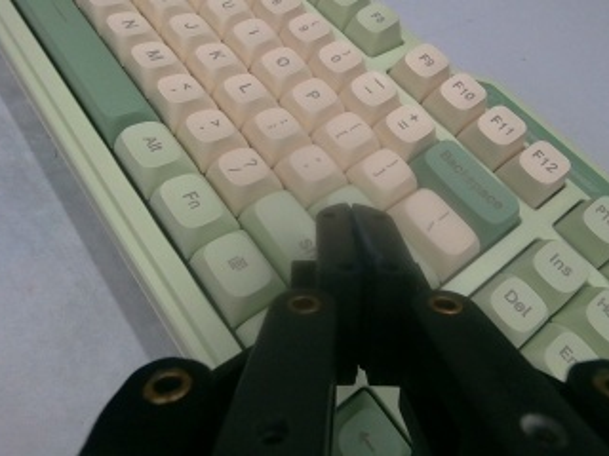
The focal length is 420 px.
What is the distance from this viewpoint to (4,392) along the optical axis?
0.110 meters

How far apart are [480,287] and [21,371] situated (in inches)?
5.11

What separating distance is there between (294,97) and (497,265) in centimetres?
8.6

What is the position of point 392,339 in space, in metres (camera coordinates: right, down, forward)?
(0.017, 0.021, 0.078)

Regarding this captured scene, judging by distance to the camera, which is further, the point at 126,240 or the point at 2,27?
the point at 2,27

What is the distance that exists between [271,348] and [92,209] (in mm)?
106

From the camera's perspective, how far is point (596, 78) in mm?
239

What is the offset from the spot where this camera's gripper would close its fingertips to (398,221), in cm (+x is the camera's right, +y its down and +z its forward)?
(1.6, -0.9, 1.2)

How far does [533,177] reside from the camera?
132mm

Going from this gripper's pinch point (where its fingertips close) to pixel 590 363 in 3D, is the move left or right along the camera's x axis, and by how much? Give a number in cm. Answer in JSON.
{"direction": "right", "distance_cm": 3.1}

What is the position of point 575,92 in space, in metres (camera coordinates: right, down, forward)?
(0.154, -0.077, 0.229)

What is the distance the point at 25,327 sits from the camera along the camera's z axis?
0.119m

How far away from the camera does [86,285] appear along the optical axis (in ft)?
0.420

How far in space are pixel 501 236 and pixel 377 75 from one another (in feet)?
0.233

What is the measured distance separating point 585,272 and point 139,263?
126 mm

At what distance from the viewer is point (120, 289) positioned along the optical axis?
12.9cm

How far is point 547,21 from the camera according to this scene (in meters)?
0.265

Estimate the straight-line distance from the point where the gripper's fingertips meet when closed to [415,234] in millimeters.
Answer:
23

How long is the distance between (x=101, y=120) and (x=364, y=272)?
3.95 inches

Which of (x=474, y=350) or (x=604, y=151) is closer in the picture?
(x=474, y=350)

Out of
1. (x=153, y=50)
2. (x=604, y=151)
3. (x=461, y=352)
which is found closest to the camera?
(x=461, y=352)

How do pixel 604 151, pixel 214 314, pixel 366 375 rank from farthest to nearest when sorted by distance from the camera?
pixel 604 151 > pixel 214 314 > pixel 366 375

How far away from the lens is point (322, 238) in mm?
88

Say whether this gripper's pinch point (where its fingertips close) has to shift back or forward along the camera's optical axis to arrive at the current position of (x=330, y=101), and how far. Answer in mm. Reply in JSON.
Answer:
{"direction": "forward", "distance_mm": 30}

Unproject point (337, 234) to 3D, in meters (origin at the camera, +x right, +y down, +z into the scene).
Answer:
(0.007, 0.001, 0.090)

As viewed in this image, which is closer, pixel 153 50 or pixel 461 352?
pixel 461 352

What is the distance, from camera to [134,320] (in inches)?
4.91
